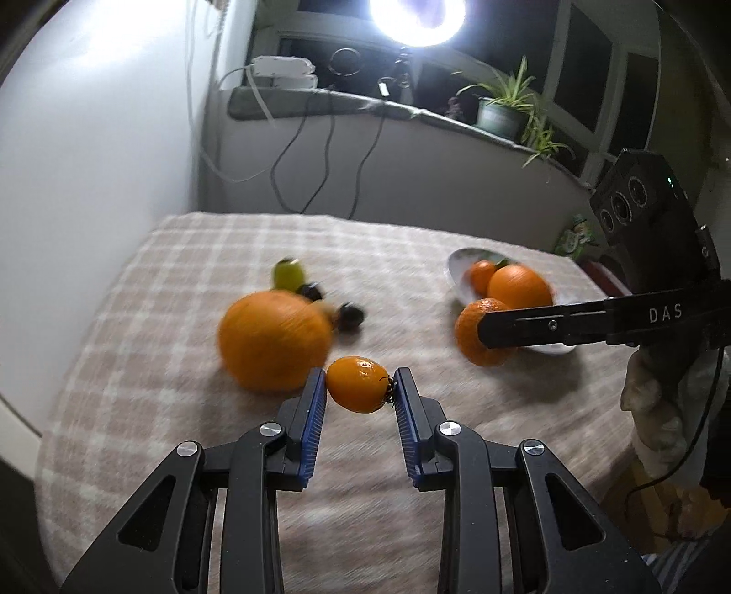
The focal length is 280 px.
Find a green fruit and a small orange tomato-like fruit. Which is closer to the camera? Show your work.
Green fruit: pixel (288, 275), depth ≈ 24.2 cm
Small orange tomato-like fruit: pixel (356, 382), depth ≈ 11.0 cm
Comparison: 11.0 < 24.2
Closer: small orange tomato-like fruit
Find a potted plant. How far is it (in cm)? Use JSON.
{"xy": [503, 114], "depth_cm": 59.3}
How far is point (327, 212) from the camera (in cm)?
66.3
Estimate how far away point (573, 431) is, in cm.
17.8
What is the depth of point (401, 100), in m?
1.106
